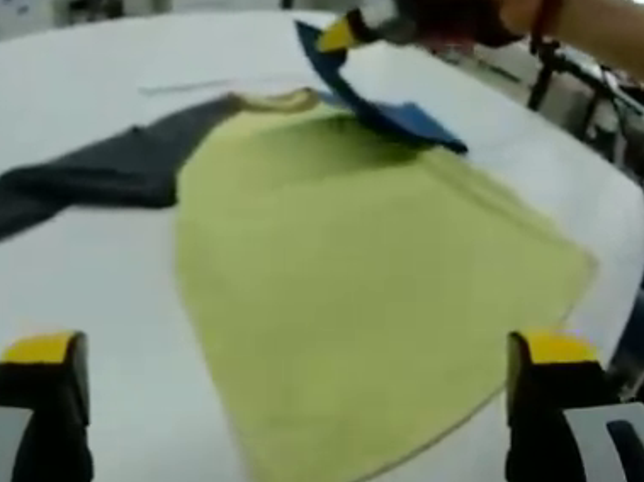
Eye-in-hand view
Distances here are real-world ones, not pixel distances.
The spot at (449, 26) and the spot at (580, 99) sit about 207.3 cm from each other.
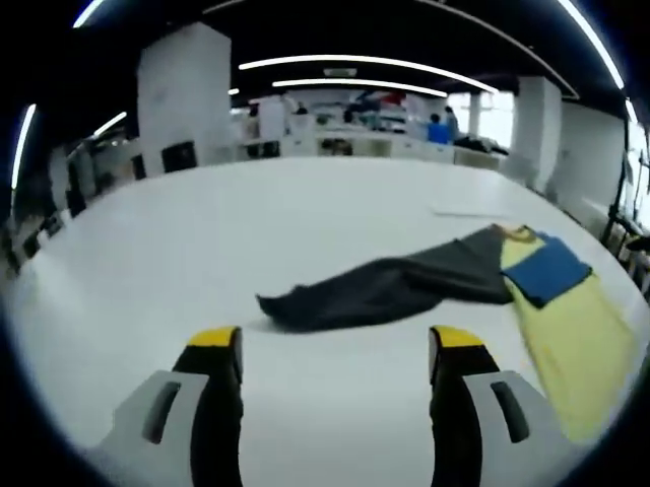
The spot at (216, 128) and the spot at (373, 116) sit about 418.0 cm from each other.
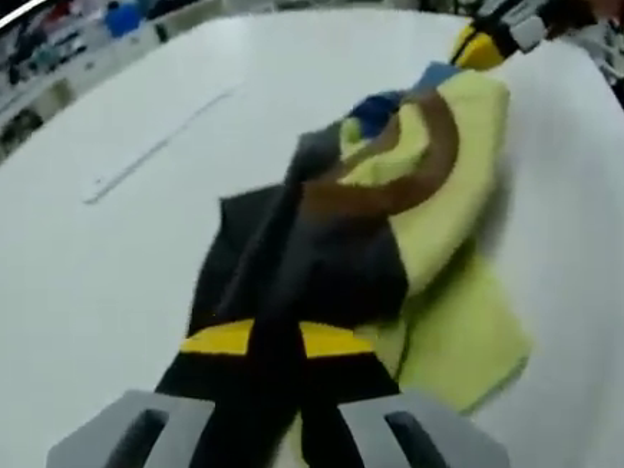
The spot at (301, 50) and the spot at (59, 188) sit about 44.2 cm from each other.
